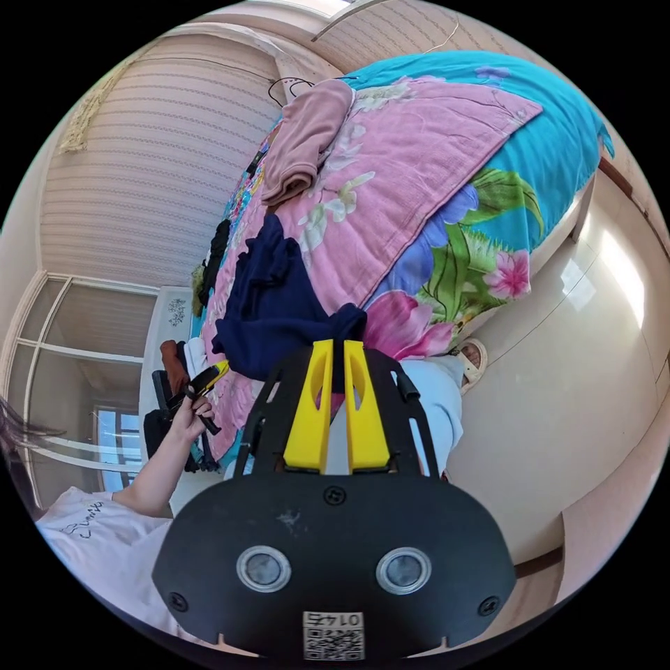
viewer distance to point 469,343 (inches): 20.6
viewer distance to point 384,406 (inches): 3.0
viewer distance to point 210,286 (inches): 41.5
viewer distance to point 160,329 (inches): 55.2
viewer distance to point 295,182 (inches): 11.4
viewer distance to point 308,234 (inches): 11.0
